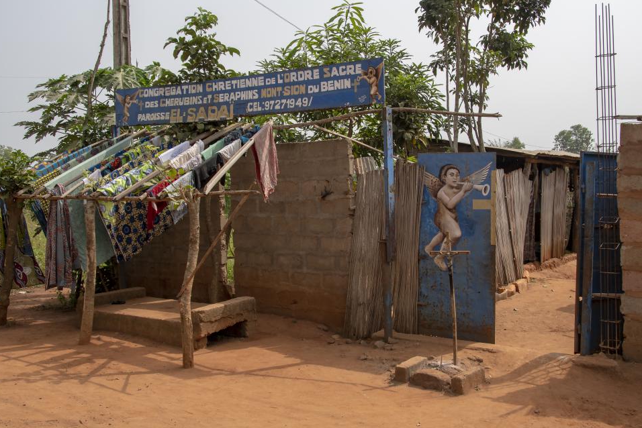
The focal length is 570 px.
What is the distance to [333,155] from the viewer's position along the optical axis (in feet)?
22.7

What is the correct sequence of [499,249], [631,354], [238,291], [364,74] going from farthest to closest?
[499,249]
[238,291]
[364,74]
[631,354]

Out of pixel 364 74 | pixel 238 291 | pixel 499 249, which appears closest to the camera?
pixel 364 74

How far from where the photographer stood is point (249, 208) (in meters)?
7.70

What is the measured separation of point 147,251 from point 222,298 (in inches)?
68.0

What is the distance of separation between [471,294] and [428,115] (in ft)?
13.6

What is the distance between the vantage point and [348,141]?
683 centimetres

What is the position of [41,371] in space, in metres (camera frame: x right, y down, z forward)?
(-2.69, 1.52, 5.40)

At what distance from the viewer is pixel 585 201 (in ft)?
18.1

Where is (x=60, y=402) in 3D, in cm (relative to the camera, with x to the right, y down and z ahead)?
(-210, 152, 452)

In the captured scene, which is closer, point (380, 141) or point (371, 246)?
point (371, 246)

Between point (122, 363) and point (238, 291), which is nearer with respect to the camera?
point (122, 363)

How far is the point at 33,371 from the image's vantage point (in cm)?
538

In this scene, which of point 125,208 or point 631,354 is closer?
point 631,354

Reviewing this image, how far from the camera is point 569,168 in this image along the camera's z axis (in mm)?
15047

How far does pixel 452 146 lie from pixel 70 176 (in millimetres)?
9086

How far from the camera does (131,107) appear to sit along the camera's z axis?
862 cm

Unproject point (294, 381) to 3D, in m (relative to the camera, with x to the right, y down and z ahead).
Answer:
(-0.25, 1.57, 5.29)

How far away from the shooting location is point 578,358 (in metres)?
5.39

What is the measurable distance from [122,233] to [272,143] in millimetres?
2283

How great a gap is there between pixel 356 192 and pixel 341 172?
310mm

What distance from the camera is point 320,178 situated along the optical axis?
23.0ft

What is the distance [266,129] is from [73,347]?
334cm
